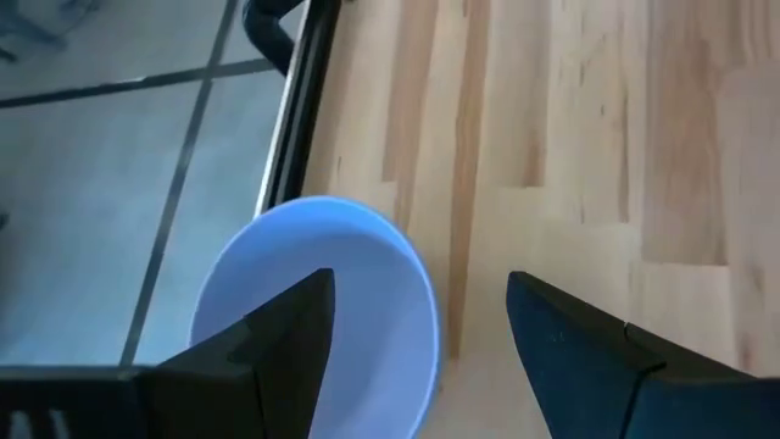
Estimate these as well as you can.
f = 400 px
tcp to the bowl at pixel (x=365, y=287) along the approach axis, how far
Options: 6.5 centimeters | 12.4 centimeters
12.4 centimeters
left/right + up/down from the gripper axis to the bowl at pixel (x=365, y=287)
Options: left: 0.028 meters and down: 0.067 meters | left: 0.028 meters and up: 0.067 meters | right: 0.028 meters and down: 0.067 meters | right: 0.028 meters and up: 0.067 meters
left: 0.028 meters and down: 0.067 meters
